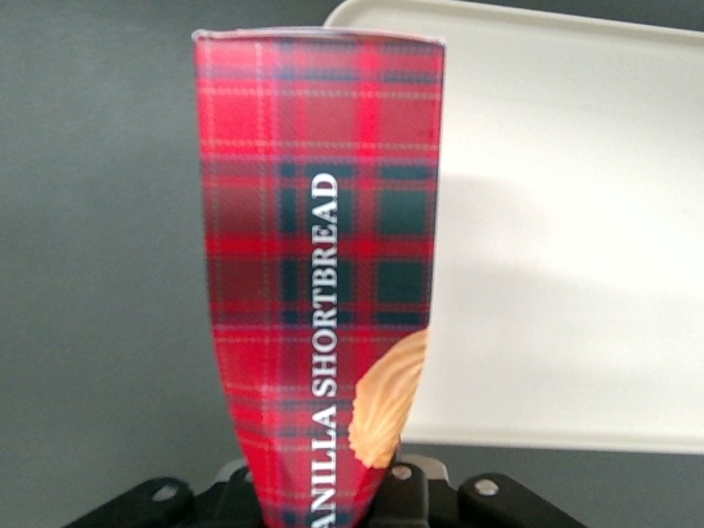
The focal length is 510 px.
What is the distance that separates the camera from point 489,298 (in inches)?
12.45

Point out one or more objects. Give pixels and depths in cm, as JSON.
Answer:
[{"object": "box", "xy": [324, 274], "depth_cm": 9.2}]

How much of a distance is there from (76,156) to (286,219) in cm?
26.0

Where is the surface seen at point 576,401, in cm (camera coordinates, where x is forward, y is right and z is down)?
(33.0, 14.9, 9.1)

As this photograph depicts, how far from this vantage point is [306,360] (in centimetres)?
9.5

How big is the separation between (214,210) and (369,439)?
0.052 meters

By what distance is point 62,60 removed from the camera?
29.0 centimetres

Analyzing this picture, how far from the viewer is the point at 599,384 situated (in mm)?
329

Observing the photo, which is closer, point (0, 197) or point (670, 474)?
point (0, 197)

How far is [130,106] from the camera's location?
0.295 m

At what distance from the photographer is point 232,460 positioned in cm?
33.1

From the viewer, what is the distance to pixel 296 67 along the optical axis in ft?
0.270

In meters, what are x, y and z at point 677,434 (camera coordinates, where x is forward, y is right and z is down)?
(0.340, 0.225, 0.118)

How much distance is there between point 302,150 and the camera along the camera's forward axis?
3.40 inches

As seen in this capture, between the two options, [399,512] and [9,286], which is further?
[9,286]

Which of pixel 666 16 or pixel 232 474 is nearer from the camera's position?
pixel 232 474

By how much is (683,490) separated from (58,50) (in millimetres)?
490
